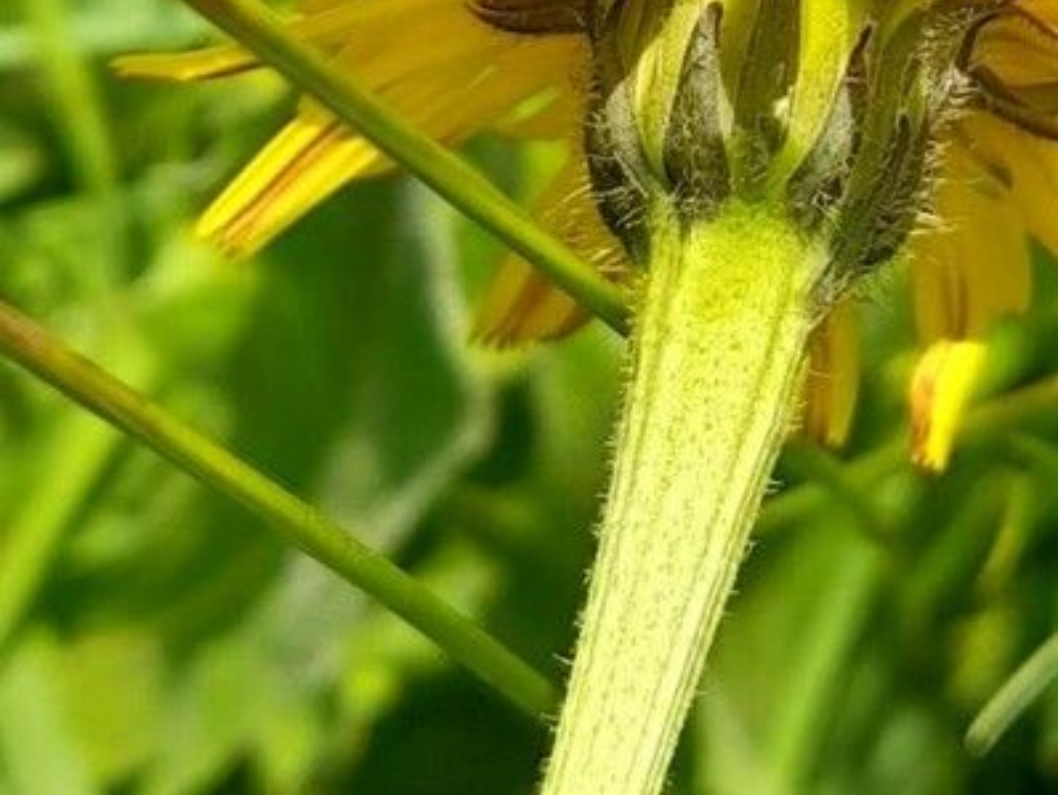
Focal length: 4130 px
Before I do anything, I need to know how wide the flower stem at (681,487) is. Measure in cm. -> approximately 0.4 cm
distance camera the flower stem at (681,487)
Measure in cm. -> approximately 11.7 cm
